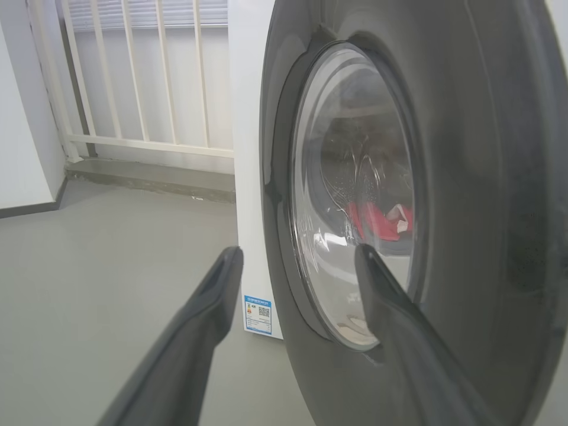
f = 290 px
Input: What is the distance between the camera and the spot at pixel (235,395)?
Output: The spot at pixel (235,395) is at a depth of 2.0 ft.
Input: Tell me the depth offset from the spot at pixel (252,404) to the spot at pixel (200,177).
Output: Seen from the camera, the spot at pixel (200,177) lies further off than the spot at pixel (252,404) by about 3.6 ft.
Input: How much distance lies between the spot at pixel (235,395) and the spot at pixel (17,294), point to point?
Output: The spot at pixel (235,395) and the spot at pixel (17,294) are 2.6 ft apart.
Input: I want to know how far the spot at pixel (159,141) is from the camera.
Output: The distance from the camera to the spot at pixel (159,141) comes out to 5.5 ft.
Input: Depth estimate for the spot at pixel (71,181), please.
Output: In camera coordinates, the spot at pixel (71,181) has a depth of 6.2 ft.
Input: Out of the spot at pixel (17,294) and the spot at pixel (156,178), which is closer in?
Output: Measured from the camera, the closer of the spot at pixel (17,294) and the spot at pixel (156,178) is the spot at pixel (17,294).
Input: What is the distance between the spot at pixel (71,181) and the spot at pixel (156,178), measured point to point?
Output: Taking depth into account, the spot at pixel (71,181) and the spot at pixel (156,178) are 2.3 ft apart.
